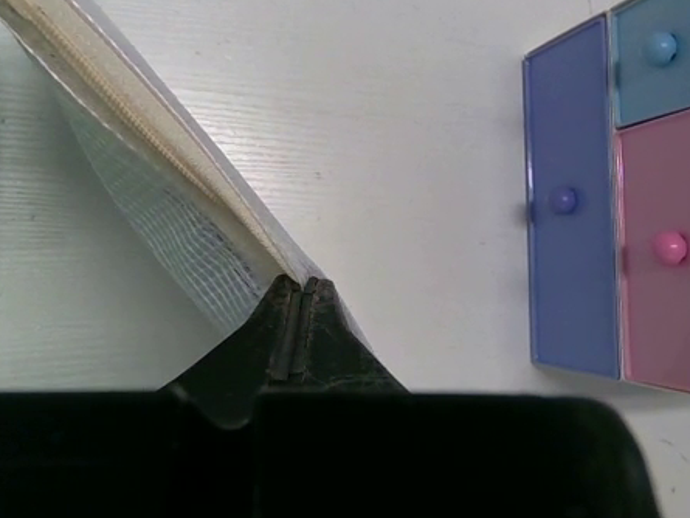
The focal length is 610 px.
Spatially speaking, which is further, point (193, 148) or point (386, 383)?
point (193, 148)

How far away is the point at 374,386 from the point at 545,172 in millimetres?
381

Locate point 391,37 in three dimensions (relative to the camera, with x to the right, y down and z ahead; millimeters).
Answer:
(32, -150, 407)

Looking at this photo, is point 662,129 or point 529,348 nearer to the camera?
point 662,129

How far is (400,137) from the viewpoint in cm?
40.7

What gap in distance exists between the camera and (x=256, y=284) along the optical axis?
167 millimetres

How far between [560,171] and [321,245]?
17.2cm

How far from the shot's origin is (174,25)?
0.352 metres

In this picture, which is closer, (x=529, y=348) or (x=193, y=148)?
(x=193, y=148)

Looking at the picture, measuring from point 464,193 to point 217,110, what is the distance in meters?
0.177

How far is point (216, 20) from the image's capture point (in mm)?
362

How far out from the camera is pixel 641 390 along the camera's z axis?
47.8 centimetres

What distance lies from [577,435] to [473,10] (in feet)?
1.478

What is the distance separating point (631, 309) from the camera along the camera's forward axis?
360mm

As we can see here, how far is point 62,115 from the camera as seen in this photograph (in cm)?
32.7

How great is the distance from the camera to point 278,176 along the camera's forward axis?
1.223ft

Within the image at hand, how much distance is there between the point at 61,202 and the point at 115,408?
32.6 cm

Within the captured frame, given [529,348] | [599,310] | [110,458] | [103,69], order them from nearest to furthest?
[110,458]
[103,69]
[599,310]
[529,348]

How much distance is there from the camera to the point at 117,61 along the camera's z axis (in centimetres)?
13.6

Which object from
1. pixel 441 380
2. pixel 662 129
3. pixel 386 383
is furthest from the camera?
pixel 441 380

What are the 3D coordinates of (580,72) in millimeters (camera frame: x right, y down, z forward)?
(155, -123, 397)

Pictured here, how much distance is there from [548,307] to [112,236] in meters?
0.288

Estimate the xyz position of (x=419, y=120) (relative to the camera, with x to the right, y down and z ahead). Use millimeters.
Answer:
(51, -95, 413)
